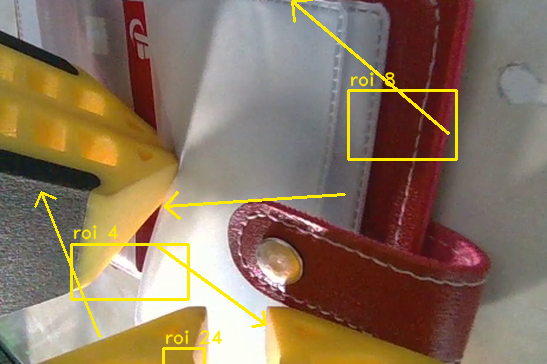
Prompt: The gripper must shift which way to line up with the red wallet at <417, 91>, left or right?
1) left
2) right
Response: 2) right

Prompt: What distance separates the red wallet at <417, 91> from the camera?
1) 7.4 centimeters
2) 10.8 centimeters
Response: 1) 7.4 centimeters

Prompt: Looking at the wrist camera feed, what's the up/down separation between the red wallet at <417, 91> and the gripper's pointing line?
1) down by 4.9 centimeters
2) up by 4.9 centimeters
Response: 2) up by 4.9 centimeters

